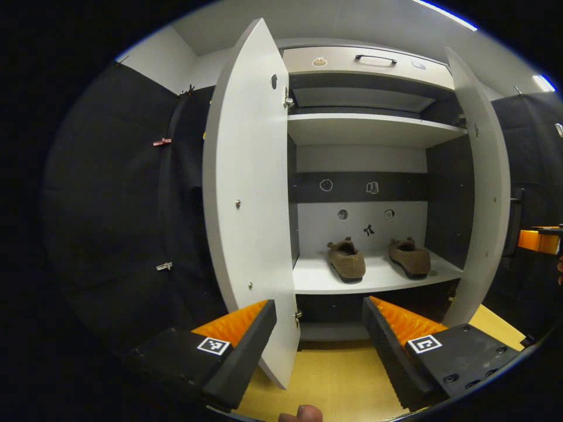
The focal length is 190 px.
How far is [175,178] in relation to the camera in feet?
2.867

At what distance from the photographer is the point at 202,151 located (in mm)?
881

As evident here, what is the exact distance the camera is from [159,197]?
2.750 feet

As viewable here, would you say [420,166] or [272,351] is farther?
[420,166]

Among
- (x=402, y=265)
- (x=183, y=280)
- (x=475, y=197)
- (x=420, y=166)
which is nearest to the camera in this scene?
(x=475, y=197)

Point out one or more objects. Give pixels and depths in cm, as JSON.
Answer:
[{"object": "bottom shelf", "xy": [370, 278], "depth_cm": 41.4}, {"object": "cabinet", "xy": [365, 125], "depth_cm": 40.9}]

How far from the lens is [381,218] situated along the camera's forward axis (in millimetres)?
607

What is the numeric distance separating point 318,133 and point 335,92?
18.7 centimetres

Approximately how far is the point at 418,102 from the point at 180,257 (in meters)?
1.328

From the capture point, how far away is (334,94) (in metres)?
0.489

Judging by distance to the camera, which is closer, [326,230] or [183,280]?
[326,230]

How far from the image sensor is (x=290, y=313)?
0.353 metres

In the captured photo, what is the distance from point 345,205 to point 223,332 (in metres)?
0.618

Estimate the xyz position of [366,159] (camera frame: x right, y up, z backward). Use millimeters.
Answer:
(298, 217, -601)

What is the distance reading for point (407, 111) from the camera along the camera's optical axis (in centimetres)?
50.9

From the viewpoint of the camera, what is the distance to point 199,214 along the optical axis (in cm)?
91.0

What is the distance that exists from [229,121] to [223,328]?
0.188m

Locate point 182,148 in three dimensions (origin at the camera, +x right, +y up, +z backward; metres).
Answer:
(-0.557, 0.375, -0.866)
